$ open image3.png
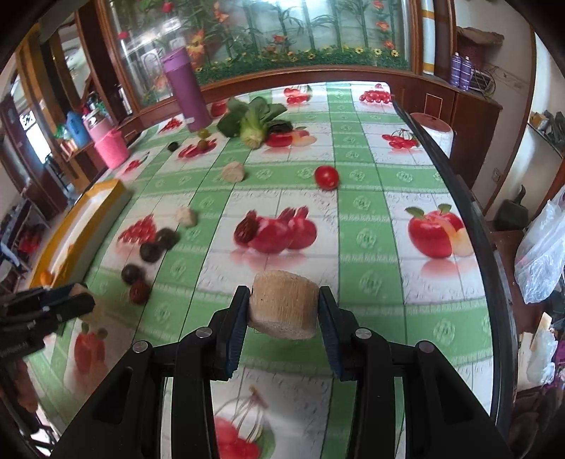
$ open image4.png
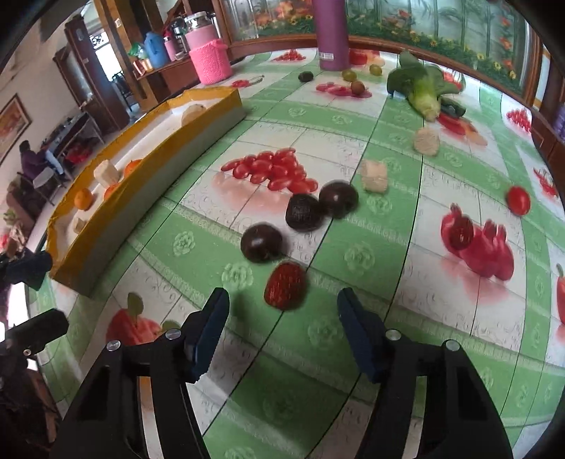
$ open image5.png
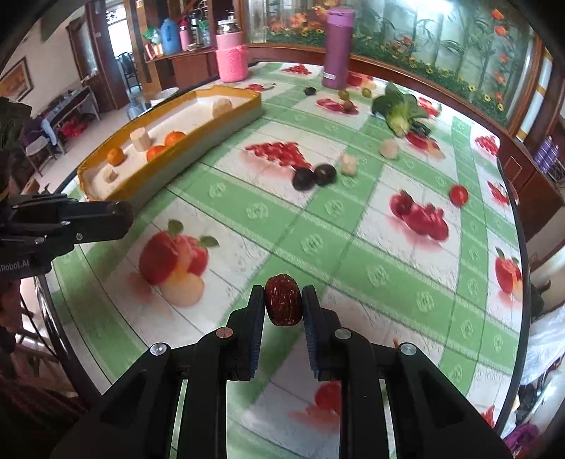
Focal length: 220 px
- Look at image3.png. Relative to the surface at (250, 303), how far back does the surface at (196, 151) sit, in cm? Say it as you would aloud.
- twenty-seven centimetres
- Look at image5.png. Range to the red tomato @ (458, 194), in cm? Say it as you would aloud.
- twenty-two centimetres
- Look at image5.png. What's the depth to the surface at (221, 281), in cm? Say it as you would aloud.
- eighteen centimetres
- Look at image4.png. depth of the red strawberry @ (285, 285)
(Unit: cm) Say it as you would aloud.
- twelve centimetres
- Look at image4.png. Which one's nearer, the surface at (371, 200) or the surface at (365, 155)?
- the surface at (371, 200)
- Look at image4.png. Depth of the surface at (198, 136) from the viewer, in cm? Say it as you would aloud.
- twenty centimetres
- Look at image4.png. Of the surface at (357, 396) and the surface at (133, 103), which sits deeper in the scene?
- the surface at (133, 103)
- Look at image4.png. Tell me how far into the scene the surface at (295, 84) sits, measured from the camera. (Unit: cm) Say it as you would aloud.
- thirty centimetres
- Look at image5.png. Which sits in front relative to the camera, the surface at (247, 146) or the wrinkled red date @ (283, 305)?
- the wrinkled red date @ (283, 305)
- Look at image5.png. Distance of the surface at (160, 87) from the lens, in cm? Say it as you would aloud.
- one hundred fifty-three centimetres
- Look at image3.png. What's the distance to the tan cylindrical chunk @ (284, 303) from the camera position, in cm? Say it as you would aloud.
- ten centimetres
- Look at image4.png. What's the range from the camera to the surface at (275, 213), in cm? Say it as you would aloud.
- sixteen centimetres
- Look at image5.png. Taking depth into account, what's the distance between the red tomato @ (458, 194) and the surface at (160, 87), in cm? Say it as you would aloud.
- two hundred forty centimetres
